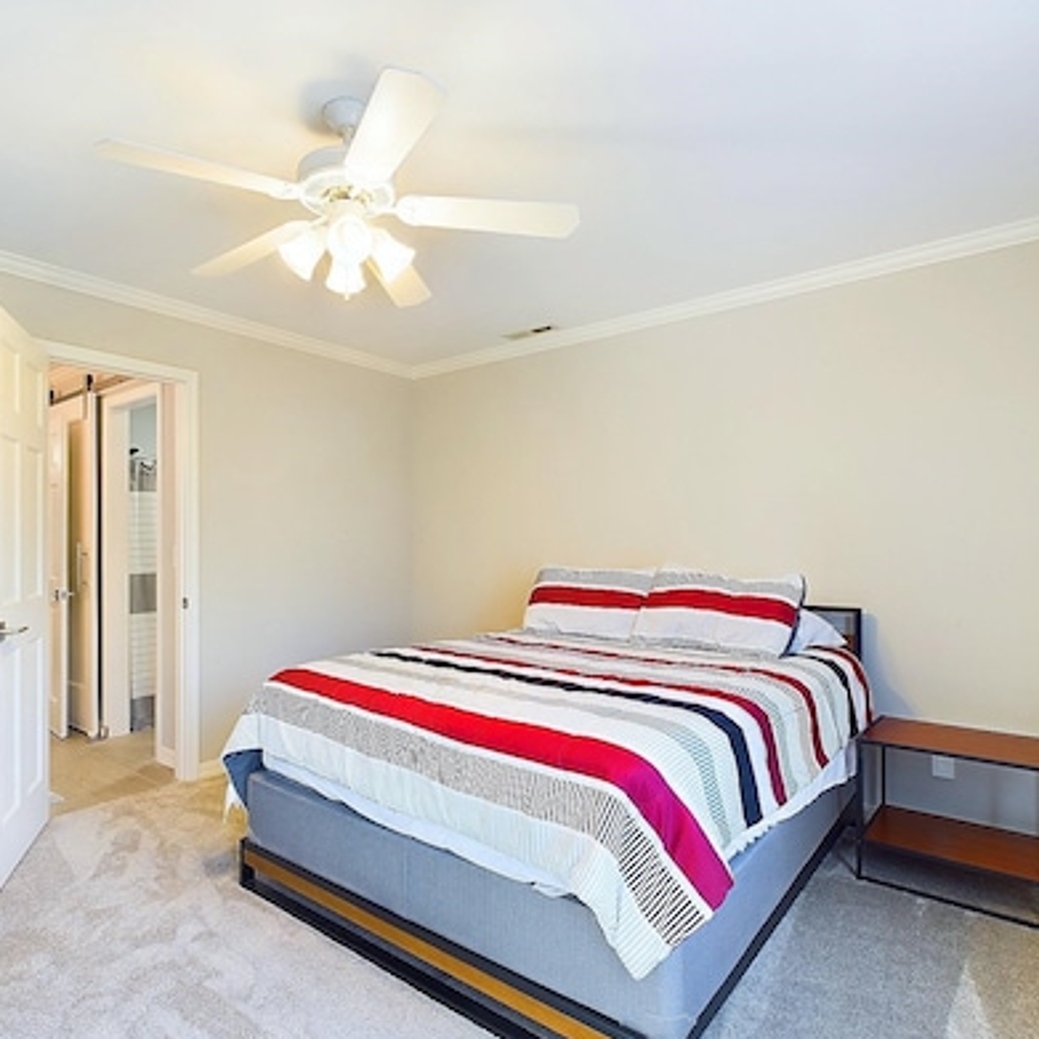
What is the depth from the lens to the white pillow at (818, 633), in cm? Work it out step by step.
Edges: (790, 644), (847, 643)
Actual size across the view ≈ 23.6 cm
Size in pixels = √((847 - 790)² + (644 - 643)²) = 57 px
Focal length ≈ 750 px
Depth = focal length · actual size / size in pixels = 750 · 23.6 / 57 = 310.5 cm
